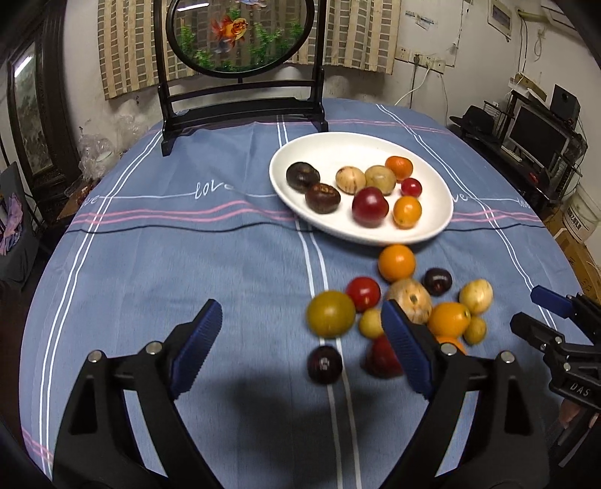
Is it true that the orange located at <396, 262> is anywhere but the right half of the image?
No.

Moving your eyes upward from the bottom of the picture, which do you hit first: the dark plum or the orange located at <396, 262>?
The dark plum.

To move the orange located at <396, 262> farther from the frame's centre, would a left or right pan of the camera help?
Left.

